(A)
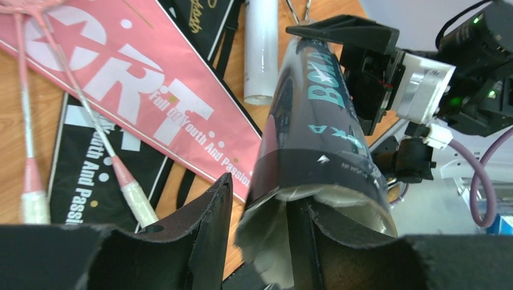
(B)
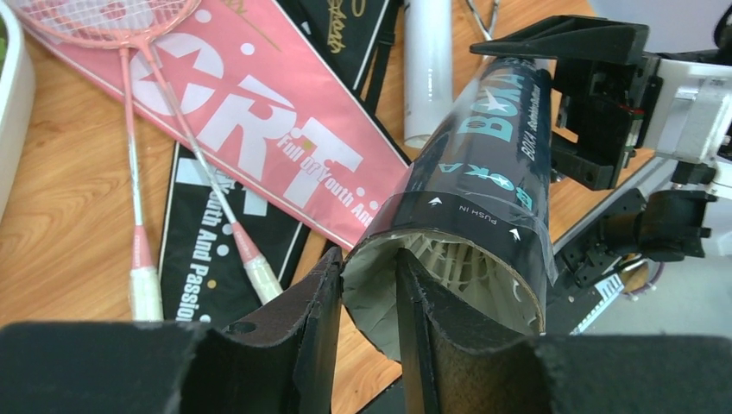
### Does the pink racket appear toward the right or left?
left

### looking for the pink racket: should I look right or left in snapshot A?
left

